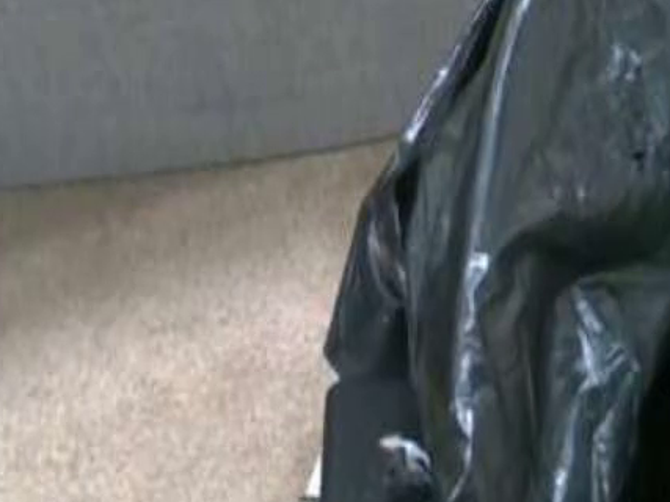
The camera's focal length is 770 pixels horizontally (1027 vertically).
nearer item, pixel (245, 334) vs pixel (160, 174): pixel (245, 334)
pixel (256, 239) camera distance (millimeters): 508
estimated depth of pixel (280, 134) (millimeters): 541
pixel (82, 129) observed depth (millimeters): 534
